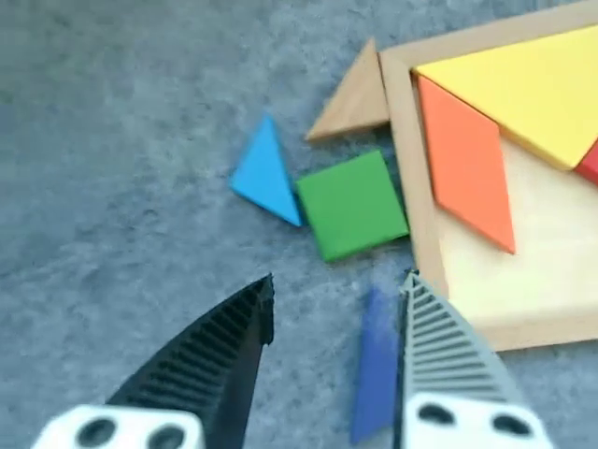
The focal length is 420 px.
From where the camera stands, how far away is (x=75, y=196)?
19.8 cm

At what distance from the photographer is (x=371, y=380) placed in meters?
0.166

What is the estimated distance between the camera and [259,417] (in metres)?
0.184

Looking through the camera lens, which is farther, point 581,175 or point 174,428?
point 581,175

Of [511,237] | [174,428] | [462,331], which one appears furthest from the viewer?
[511,237]

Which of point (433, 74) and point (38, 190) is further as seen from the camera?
point (38, 190)

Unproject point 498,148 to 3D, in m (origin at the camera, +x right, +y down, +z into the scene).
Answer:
(0.073, -0.028, 0.155)

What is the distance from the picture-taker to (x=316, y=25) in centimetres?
17.6

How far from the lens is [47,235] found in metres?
0.201

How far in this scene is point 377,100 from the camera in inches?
6.41

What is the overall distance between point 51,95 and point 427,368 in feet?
0.666

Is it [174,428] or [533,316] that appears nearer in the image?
[174,428]

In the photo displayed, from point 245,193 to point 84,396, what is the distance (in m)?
0.124

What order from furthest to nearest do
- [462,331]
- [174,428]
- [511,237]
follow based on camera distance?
[511,237]
[462,331]
[174,428]

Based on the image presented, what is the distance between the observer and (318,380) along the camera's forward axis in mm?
179

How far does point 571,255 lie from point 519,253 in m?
0.018

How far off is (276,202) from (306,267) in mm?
30

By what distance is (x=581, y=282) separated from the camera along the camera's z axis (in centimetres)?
15.7

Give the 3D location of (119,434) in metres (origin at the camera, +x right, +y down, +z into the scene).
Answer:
(-0.030, 0.035, 0.070)

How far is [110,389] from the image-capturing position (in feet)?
0.644

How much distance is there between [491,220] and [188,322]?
0.432ft

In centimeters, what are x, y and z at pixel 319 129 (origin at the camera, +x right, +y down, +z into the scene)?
(0.8, -3.8, 16.7)

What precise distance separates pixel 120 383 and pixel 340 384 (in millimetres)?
102
